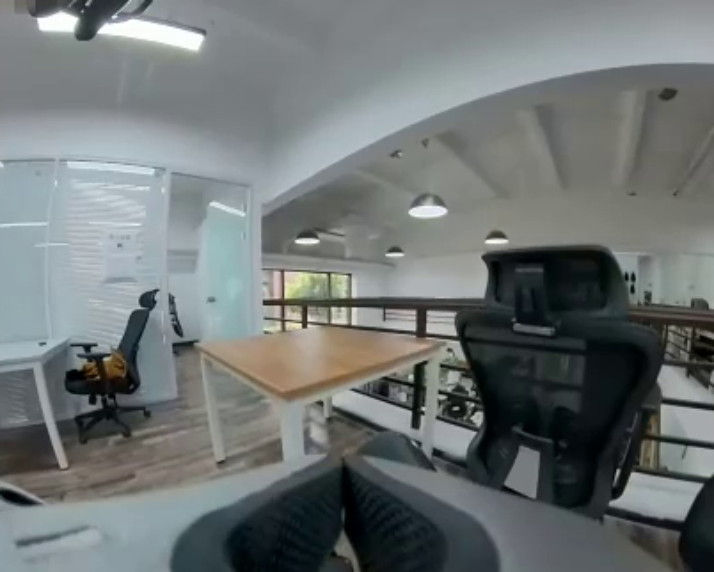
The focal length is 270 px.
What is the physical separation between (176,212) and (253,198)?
1.042m

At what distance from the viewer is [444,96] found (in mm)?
1547

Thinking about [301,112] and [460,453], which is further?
[301,112]

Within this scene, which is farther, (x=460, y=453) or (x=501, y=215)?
(x=501, y=215)

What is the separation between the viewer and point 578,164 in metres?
3.869

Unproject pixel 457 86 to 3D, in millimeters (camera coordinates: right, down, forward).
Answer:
(634, -1289, 1483)

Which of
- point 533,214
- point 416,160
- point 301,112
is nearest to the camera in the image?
point 301,112

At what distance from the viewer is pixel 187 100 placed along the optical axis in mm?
2482

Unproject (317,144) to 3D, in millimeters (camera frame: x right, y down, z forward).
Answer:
(-381, -1395, 2501)

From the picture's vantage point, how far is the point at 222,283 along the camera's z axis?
3237mm

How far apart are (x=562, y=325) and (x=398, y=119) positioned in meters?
1.856

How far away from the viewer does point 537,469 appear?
538mm

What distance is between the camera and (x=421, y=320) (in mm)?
1718

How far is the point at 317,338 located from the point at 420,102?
1.726m

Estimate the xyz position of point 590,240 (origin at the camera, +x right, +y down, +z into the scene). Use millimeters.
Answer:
(4713, -1056, 4472)

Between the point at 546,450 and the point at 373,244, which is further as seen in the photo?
the point at 373,244

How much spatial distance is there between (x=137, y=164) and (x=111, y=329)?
1.654m

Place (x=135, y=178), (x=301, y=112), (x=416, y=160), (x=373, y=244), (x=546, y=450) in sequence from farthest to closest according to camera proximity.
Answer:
(x=373, y=244) > (x=416, y=160) > (x=301, y=112) > (x=135, y=178) > (x=546, y=450)

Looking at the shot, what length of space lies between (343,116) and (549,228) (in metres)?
5.011

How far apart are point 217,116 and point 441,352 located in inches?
136.41

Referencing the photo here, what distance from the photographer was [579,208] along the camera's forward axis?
14.950 feet

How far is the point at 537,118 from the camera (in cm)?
318.7

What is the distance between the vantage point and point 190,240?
125.83 inches
